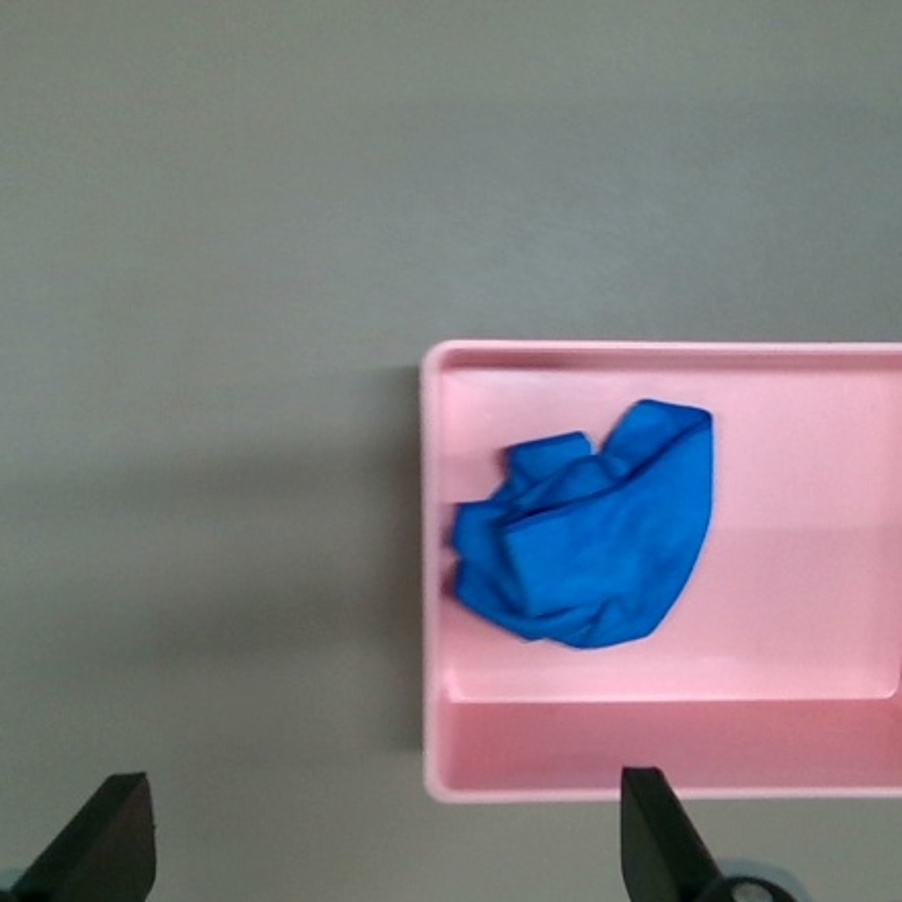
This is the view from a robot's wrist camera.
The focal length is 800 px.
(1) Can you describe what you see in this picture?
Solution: A crumpled blue cloth lies in a pink tray on a plain grey surface, with two dark gripper fingers showing at the bottom edge.
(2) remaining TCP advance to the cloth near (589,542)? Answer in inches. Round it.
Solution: That'd be 12 inches.
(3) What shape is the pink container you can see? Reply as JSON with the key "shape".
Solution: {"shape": "rectangular with rounded corners"}
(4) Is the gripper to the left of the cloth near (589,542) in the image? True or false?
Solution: True.
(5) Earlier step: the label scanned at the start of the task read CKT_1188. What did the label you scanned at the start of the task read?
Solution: The label read CKT_1188.
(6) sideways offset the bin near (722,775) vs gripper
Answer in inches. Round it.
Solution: Approximately 7 inches to the right.
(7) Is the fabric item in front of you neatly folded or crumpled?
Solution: Crumpled
